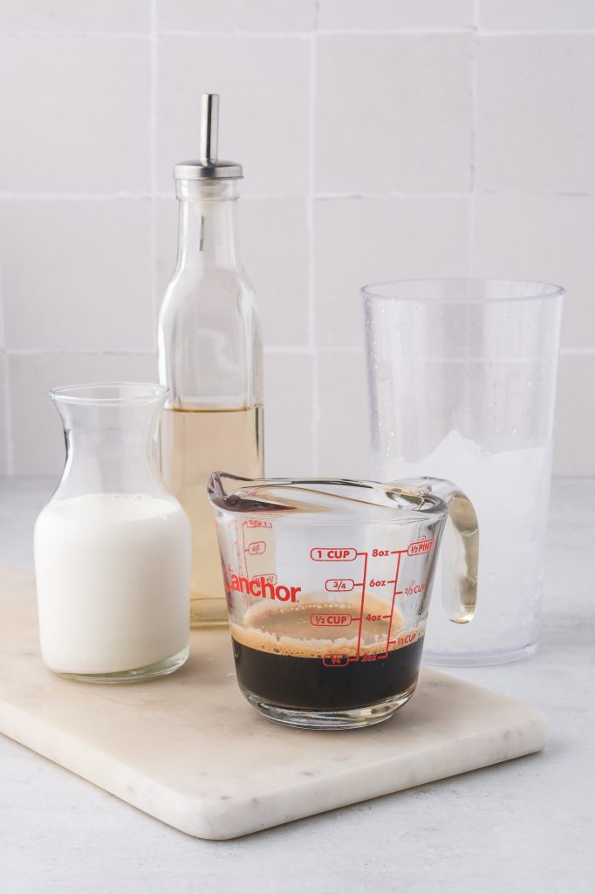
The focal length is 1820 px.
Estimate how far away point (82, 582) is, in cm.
83.0
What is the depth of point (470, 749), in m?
0.768
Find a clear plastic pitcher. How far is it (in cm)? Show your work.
Pixel: (473, 433)
Edges: (448, 280), (508, 658)
Size in the image = √((508 − 448)² + (658 − 280)²) = 383 px
True size ≈ 18.4 cm
Distance = focal length × true size / size in the image = 1820 × 18.4 / 383 = 87.4 cm
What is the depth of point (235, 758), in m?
0.753
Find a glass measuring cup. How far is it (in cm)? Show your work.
Pixel: (338, 590)
Edges: (252, 703), (420, 480)
Size in the image = √((420 − 252)² + (703 − 480)²) = 279 px
True size ≈ 11.9 cm
Distance = focal length × true size / size in the image = 1820 × 11.9 / 279 = 77.6 cm
